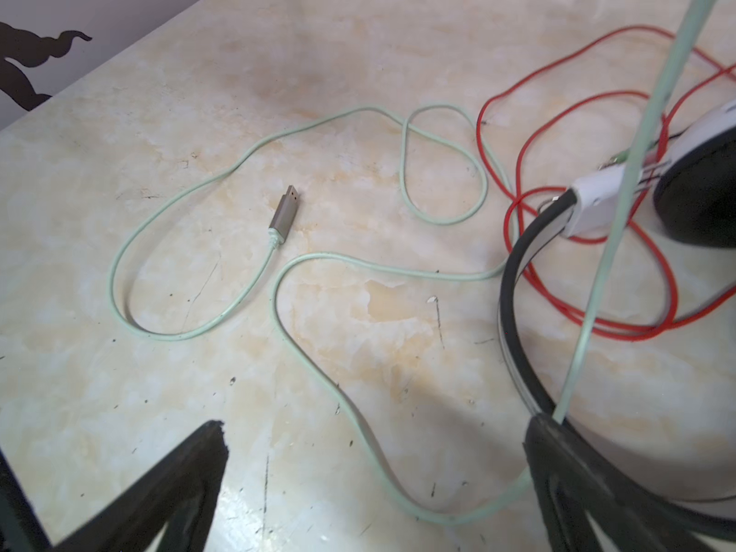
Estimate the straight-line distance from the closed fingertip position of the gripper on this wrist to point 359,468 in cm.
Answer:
10.1

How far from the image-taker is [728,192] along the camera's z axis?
0.159 m

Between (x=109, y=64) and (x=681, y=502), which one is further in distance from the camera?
(x=109, y=64)

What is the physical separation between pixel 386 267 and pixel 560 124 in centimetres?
20.9

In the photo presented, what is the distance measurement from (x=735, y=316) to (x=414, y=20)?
16.77 inches

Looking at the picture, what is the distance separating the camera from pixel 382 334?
0.213 metres

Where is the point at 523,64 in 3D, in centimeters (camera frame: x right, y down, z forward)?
(16.8, -21.3, 31.8)

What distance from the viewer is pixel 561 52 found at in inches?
12.55

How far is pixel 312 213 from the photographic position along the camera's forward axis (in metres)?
0.270

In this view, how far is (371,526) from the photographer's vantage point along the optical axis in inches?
6.64

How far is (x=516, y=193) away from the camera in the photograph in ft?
0.798

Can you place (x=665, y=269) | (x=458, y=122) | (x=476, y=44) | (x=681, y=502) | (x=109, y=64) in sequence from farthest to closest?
(x=109, y=64) → (x=476, y=44) → (x=458, y=122) → (x=665, y=269) → (x=681, y=502)

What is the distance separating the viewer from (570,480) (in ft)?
0.254

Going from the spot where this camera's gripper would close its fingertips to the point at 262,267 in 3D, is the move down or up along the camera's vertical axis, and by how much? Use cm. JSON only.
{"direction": "up", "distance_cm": 5.3}

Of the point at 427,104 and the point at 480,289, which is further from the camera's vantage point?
the point at 427,104

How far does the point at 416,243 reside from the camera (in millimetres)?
240

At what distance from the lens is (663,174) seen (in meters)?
0.179

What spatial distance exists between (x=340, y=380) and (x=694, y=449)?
7.63 inches

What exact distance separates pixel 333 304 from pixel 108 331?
0.578ft

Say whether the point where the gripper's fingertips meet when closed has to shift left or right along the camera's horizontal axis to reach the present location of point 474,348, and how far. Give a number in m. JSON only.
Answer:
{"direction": "right", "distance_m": 0.067}

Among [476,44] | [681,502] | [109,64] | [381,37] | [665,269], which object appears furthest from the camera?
[109,64]

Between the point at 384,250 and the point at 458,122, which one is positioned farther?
the point at 458,122

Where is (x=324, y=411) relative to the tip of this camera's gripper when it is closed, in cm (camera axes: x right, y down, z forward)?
(-2.8, 3.2, 10.0)

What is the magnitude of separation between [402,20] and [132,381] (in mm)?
472

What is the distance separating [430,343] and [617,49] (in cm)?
36.0

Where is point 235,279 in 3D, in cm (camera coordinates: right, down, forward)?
(-10.6, 0.2, 25.1)

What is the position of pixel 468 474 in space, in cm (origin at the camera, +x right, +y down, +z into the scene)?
(5.5, 10.1, 17.1)
